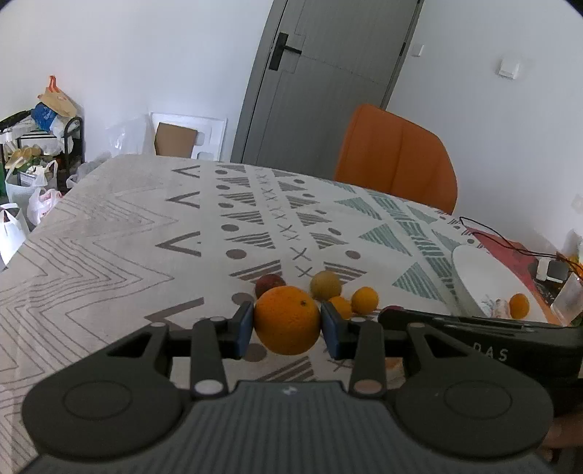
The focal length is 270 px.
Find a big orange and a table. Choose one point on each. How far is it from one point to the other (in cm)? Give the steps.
Big orange: at (287, 321), depth ≈ 12.6 cm
Table: at (109, 233), depth ≈ 21.8 cm
Gap across the image ≈ 17.7 cm
Depth gap = 21.8 - 12.6 = 9.2 cm
Straight-line distance = √(gap across the image² + depth gap²) = √(17.7² + 9.2²) = 19.9 cm
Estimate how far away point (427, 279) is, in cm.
30.6
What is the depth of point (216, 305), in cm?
19.4
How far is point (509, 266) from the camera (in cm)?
47.2
